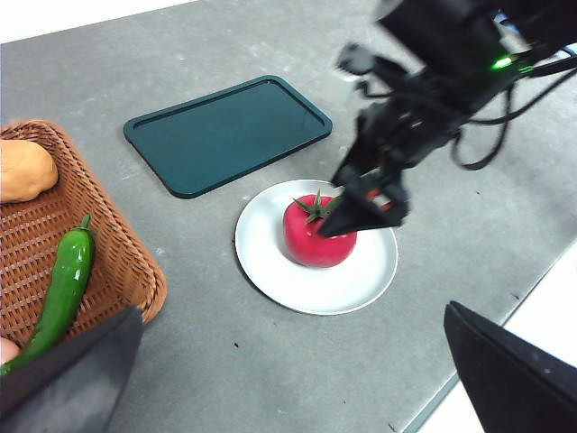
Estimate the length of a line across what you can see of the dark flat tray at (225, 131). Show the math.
Actual size ≈ 26.8 cm
Edges: (147, 163), (316, 107)
Size in pixels = √((316 − 147)² + (163 − 107)²) = 178 px
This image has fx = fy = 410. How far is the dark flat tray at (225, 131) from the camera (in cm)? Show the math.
Depth = focal length × actual size ÷ size in pixels = 410 × 26.8 ÷ 178 = 61.7 cm
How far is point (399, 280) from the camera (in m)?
0.469
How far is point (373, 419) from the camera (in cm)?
37.0
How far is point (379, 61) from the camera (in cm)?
34.7
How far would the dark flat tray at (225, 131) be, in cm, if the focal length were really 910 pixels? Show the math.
Depth = focal length × actual size ÷ size in pixels = 910 × 26.8 ÷ 178 = 137.0 cm
